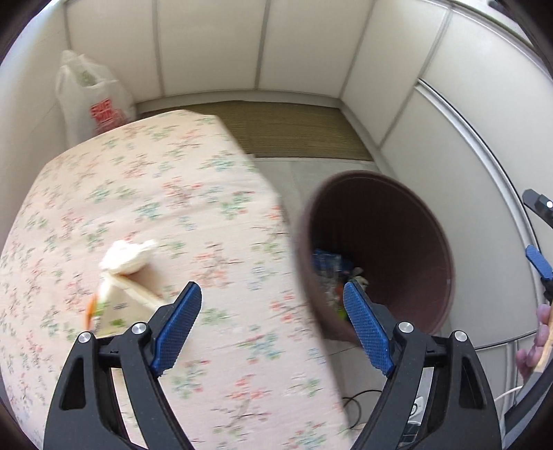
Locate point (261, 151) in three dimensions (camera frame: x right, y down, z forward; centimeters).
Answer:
(-3.9, -26.6, 69.5)

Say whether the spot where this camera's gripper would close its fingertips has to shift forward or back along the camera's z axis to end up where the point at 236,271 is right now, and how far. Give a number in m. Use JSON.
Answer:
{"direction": "forward", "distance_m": 0.099}

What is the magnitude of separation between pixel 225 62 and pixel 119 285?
850mm

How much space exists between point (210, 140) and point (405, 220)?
1.196 feet

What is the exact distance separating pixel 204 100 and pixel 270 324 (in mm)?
926

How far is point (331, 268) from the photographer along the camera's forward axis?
0.448 meters

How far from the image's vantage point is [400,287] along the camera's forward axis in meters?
0.349

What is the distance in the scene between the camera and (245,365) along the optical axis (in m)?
0.182

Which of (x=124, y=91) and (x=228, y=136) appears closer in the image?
(x=228, y=136)

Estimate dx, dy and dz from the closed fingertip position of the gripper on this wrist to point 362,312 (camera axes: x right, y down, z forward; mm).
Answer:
(41, 3, -45)

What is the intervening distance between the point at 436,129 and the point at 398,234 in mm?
357

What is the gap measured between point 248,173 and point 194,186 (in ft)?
0.264

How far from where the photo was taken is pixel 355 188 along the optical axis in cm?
30.8

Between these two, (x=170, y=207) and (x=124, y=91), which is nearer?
(x=170, y=207)

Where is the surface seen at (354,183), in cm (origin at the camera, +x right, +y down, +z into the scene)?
(12.3, -6.9, 29.8)

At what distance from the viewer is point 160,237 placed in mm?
234

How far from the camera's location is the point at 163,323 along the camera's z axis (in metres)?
0.071

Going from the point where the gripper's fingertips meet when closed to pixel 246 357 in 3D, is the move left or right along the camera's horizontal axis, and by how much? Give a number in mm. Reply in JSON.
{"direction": "left", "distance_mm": 26}

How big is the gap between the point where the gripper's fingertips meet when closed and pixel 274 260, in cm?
11.2

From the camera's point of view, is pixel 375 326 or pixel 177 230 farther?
pixel 177 230

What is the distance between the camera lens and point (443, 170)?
0.415 m

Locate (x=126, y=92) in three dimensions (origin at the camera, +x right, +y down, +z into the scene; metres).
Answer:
(-0.586, -0.545, 0.567)

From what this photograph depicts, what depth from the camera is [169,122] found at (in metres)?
0.345

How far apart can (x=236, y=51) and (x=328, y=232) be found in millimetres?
747

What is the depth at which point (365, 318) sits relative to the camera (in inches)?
3.24

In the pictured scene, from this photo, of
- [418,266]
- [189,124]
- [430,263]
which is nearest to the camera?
[430,263]

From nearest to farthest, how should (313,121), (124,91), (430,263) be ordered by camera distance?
(430,263) → (124,91) → (313,121)
